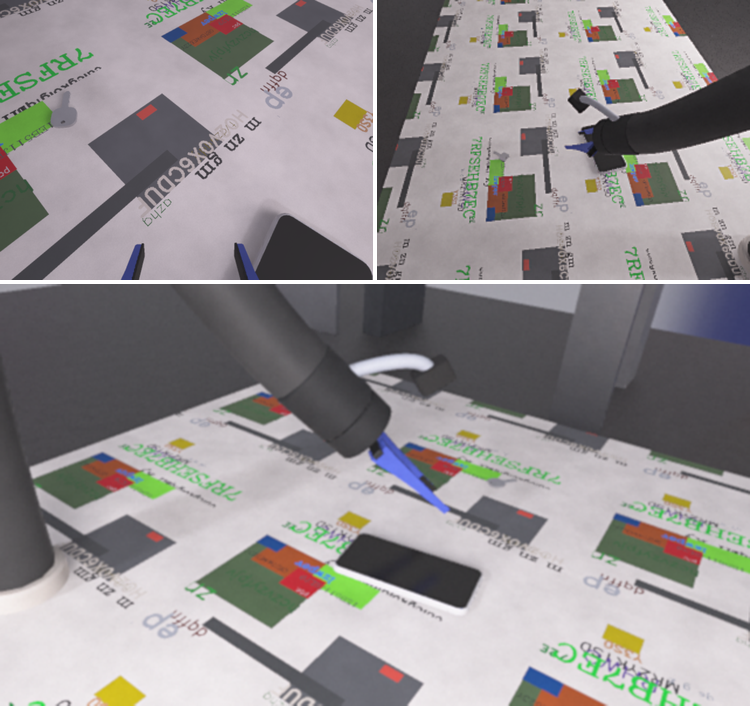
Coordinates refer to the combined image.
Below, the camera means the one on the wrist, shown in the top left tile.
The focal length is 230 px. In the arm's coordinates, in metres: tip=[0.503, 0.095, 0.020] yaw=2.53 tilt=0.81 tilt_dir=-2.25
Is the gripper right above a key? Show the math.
Key: at (64, 114)
Spot straight below the gripper: (183, 258)
Error right in the image ≈ -0.118 m
Error up in the image ≈ 0.124 m
Image right, in the arm's axes = (cos(yaw), sin(yaw)) = (cos(2.53), sin(2.53)) = (-0.819, 0.574)
Image up, in the arm's axes = (-sin(yaw), cos(yaw)) = (-0.574, -0.819)
Move = error right × image right + error up × image up = -0.118 × (-0.819, 0.574) + 0.124 × (-0.574, -0.819) = (0.025, -0.169) m
Target = tip + move = (0.503, 0.095) + (0.025, -0.169) = (0.528, -0.074) m
Length of the move = √(0.025² + (-0.169)²) = 0.171 m
Lined up (within 0.02 m)? 0.171 ≥ 0.02, so no
